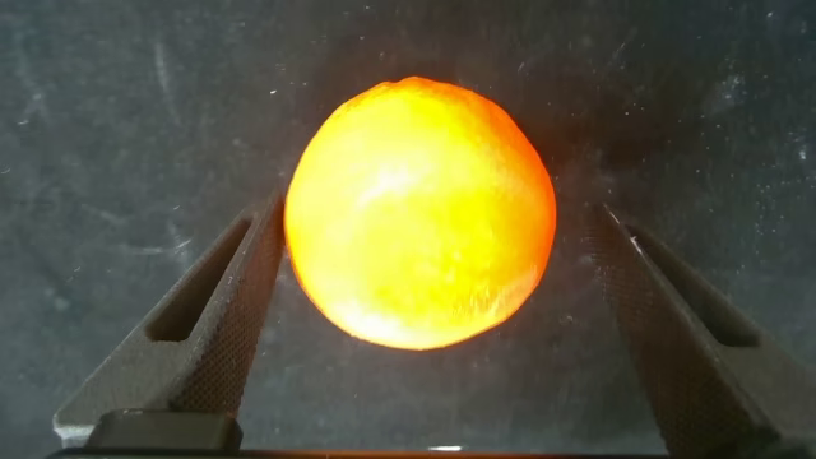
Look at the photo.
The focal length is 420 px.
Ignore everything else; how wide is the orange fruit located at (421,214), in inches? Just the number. 2.7
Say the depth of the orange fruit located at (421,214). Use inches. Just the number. 3.7
